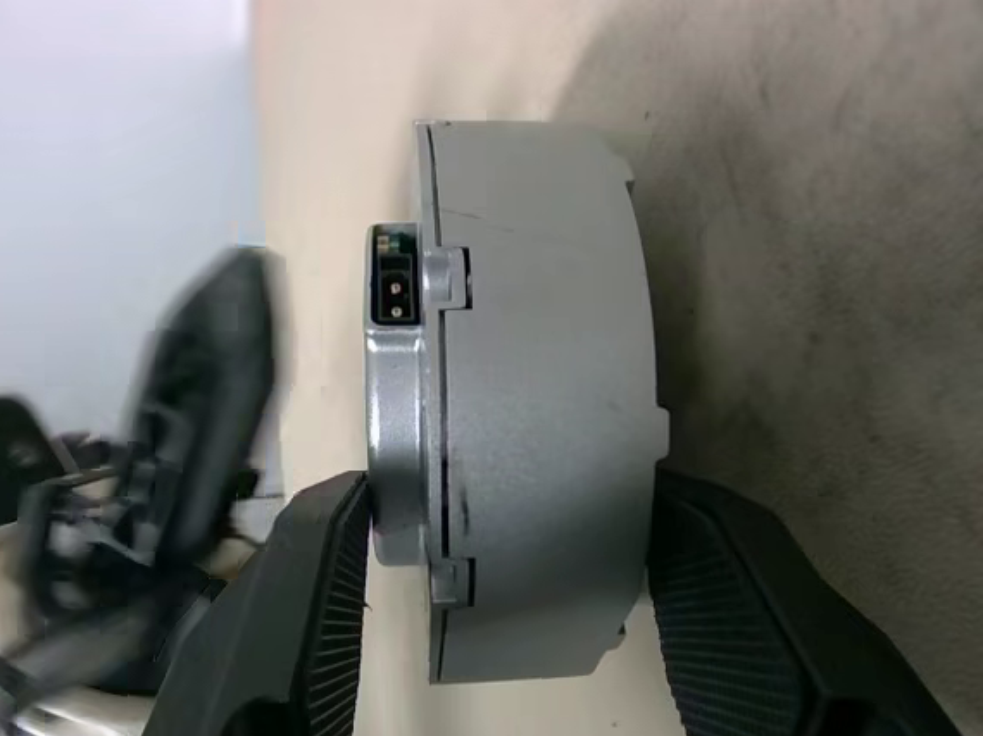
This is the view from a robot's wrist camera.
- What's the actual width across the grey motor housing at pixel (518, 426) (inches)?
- It's about 1.5 inches across.
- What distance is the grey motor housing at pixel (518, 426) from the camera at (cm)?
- The grey motor housing at pixel (518, 426) sits about 8.0 centimeters away.
